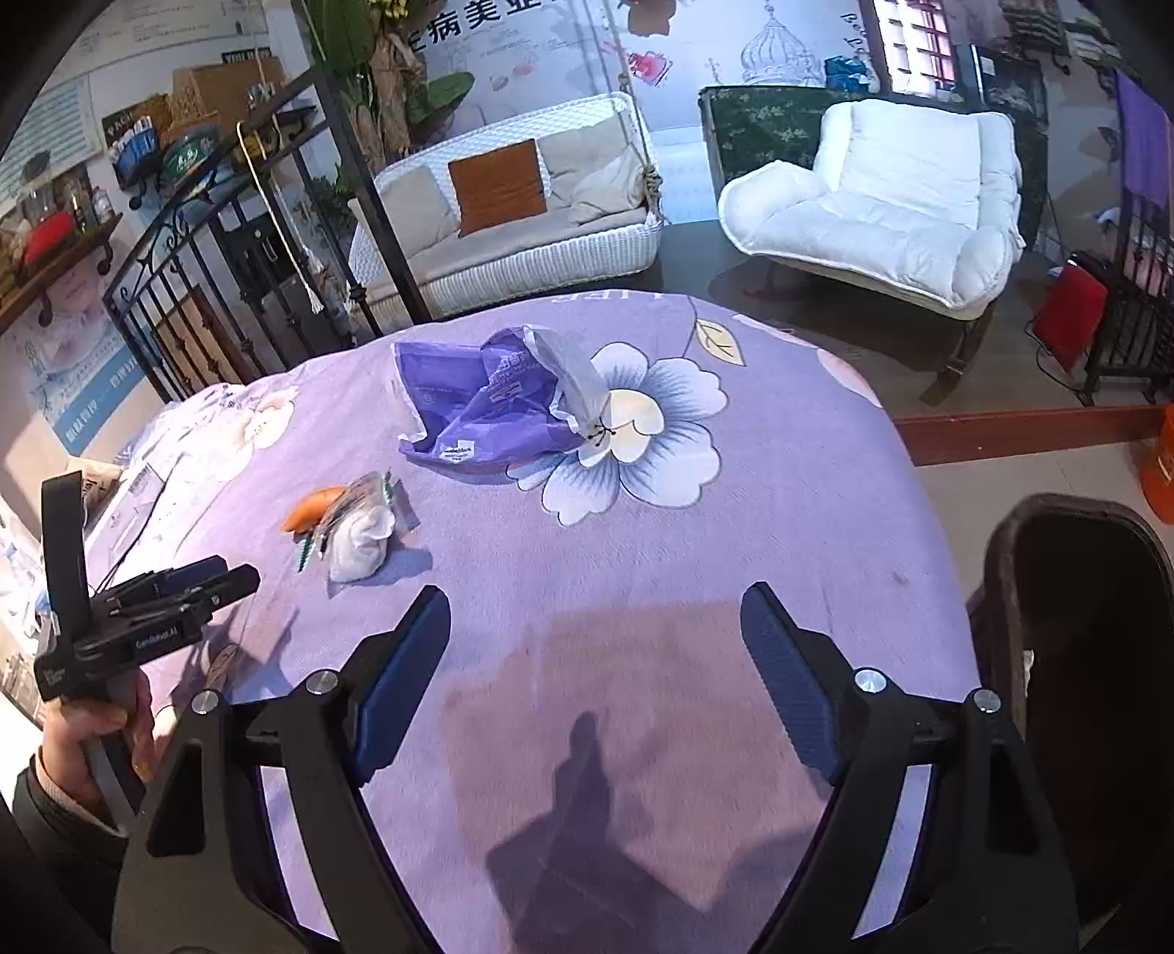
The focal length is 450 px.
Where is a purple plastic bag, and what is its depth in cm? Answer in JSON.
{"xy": [486, 409], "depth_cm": 27.0}
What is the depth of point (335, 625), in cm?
22.1
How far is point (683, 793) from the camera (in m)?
0.127
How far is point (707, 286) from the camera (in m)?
1.409
